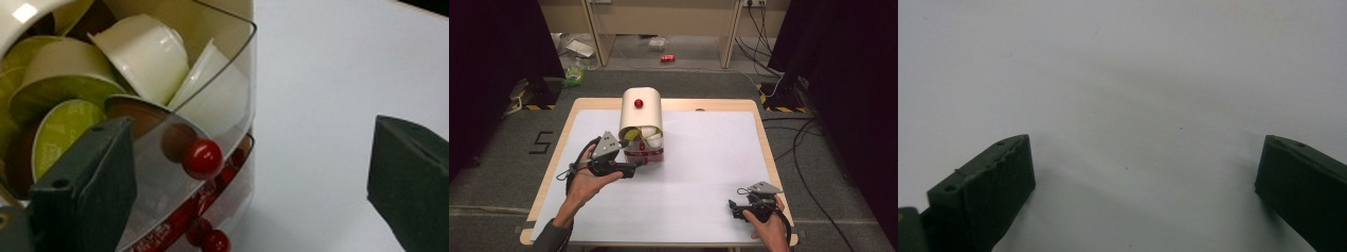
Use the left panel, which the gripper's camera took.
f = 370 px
| the red knob @ x=201, y=159 width (centimeters) | 1.7 |
| the red knob @ x=201, y=159 distance to camera (centimeters) | 14.8 |
